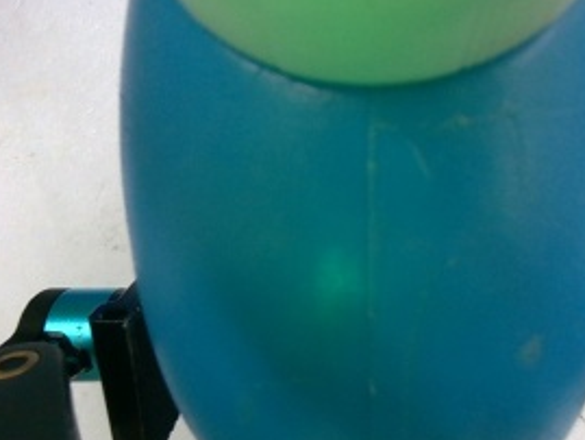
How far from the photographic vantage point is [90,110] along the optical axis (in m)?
0.25

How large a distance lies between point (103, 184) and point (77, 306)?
0.17 metres

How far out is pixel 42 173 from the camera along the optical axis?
23.9 centimetres

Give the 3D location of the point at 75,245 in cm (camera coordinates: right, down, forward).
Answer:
(-9.9, 1.1, 22.5)

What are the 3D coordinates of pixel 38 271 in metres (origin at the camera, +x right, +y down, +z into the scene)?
(-0.115, 0.023, 0.224)

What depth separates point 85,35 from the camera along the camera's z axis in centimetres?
26.0

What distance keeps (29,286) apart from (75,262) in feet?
0.07

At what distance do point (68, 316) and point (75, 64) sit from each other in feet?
0.71

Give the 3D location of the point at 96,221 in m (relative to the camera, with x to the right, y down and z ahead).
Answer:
(-0.090, 0.001, 0.227)

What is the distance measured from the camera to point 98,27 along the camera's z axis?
0.26 metres

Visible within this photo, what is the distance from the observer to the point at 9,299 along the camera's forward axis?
0.728 ft

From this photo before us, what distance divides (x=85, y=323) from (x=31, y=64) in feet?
0.77

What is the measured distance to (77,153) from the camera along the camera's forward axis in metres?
0.24

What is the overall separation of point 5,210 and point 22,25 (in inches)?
4.23

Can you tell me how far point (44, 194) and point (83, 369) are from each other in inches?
7.26

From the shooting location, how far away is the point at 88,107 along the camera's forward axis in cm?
24.6

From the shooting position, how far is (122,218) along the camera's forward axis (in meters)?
0.23

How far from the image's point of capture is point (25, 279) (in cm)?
22.3
